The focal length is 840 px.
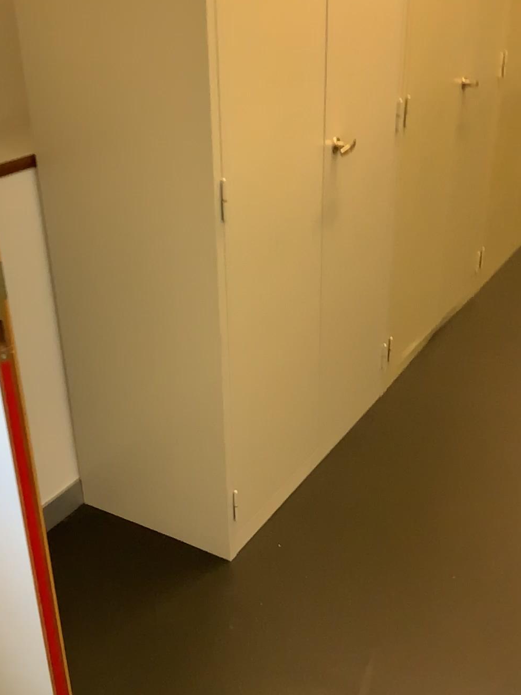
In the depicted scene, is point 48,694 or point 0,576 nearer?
point 0,576

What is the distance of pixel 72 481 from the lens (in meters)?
2.37

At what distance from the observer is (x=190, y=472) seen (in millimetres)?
2117

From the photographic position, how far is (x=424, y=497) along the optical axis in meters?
2.39

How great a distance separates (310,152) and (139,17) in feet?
1.91

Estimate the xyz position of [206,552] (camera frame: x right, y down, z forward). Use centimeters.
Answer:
(-14, 53, 220)

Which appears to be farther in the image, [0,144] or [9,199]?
[0,144]

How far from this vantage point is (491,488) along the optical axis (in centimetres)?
242

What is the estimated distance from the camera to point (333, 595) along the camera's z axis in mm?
2056

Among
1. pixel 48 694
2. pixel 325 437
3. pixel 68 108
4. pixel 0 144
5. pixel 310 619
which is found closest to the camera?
pixel 48 694

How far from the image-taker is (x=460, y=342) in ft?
10.8

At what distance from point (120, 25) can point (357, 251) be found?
1.03 meters

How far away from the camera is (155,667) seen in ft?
6.11

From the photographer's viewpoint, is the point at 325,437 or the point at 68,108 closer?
the point at 68,108

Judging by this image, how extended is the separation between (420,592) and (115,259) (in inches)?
42.7

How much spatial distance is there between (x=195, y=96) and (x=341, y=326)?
101 cm

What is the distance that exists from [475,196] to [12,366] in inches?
103

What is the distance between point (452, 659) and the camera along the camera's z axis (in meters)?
1.87

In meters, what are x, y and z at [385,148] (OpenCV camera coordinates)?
(0.37, -0.59, 2.49)

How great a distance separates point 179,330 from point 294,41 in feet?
2.31

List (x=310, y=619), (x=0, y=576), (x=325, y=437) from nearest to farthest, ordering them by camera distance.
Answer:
(x=0, y=576)
(x=310, y=619)
(x=325, y=437)

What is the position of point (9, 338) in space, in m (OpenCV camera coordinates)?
(-0.37, -0.01, 1.22)

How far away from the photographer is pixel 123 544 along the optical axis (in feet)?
7.38
